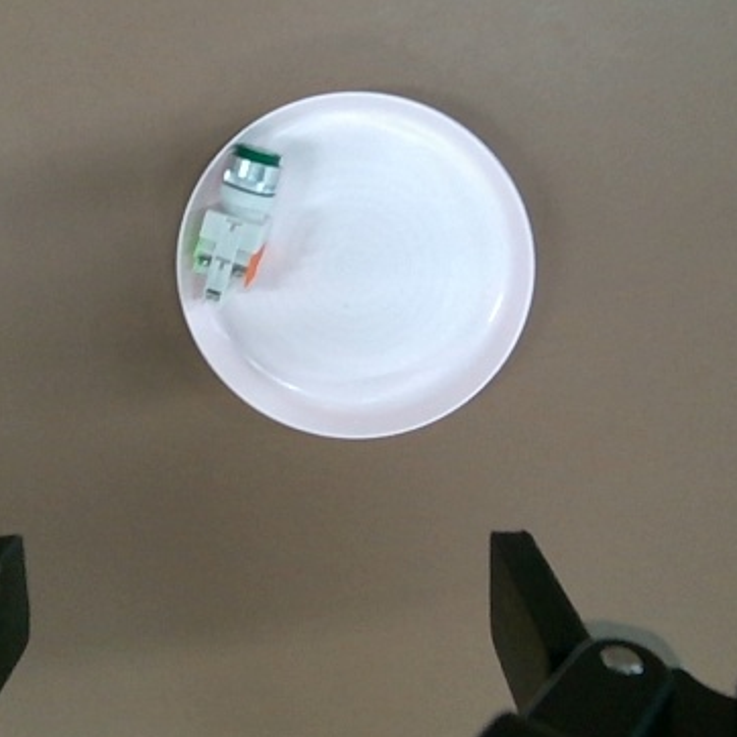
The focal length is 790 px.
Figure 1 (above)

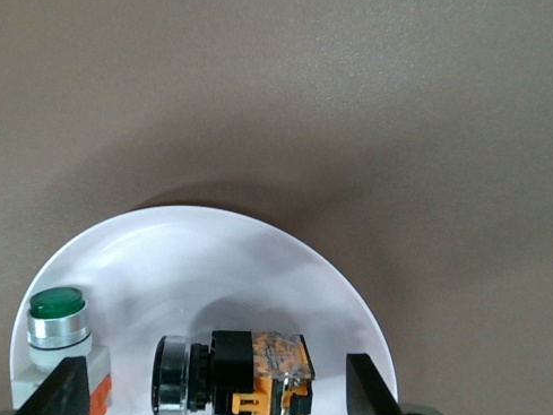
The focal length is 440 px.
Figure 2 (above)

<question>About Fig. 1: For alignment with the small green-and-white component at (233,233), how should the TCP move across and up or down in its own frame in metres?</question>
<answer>0.025m to the left and 0.047m up.</answer>
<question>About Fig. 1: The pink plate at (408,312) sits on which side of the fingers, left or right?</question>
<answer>Right.</answer>
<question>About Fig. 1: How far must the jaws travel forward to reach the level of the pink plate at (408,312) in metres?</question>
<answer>About 0.263m.</answer>
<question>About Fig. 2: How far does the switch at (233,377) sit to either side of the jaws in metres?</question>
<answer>0.006m to the right.</answer>
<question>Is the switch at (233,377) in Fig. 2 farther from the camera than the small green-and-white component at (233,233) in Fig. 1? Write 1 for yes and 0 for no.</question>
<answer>0</answer>
